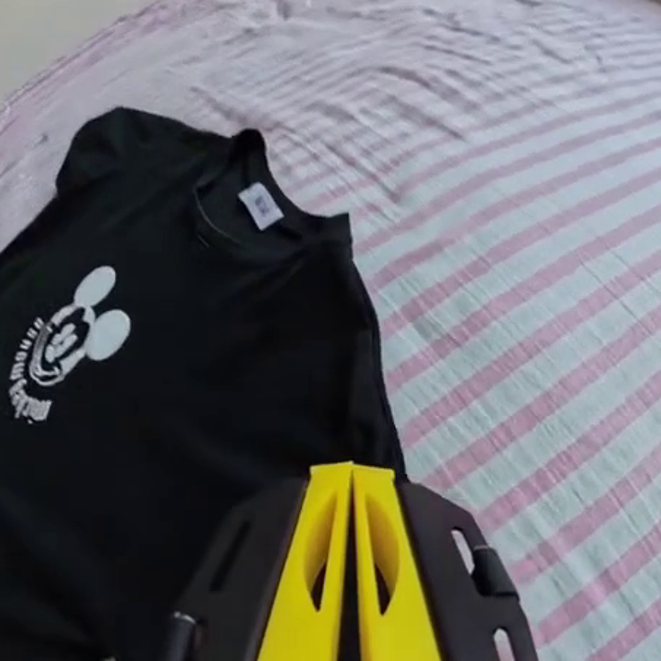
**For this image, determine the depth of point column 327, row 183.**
16.9 in

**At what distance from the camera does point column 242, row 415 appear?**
11.9 in

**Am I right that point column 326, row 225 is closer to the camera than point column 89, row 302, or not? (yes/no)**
Yes

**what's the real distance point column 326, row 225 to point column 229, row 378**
6.0 in

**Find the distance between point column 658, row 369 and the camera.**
10.0 in

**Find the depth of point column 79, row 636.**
8.9 in

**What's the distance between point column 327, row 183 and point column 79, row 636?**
18.7 in

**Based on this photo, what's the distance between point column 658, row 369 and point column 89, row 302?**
21.5 in

